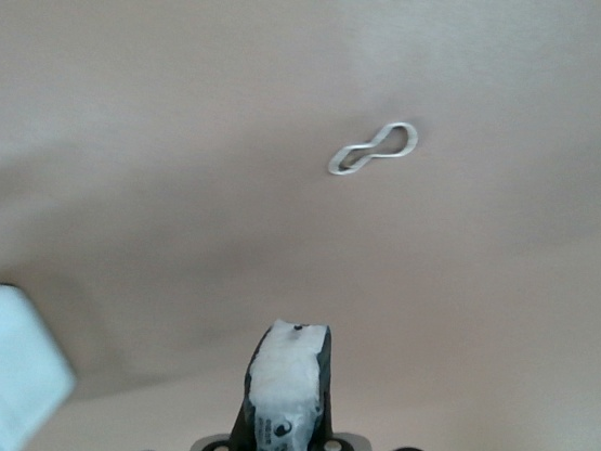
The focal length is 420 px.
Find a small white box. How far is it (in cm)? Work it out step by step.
Position in the image: (20, 376)
Opposite edges: (20, 290), (20, 450)
Apparent size = 450 - 290 = 160 px
True size ~ 15.6 cm
Distance = focal length * true size / apparent size = 420 * 15.6 / 160 = 41.0 cm
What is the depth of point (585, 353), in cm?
41.3
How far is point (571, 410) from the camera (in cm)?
44.2
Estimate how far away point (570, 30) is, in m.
0.307
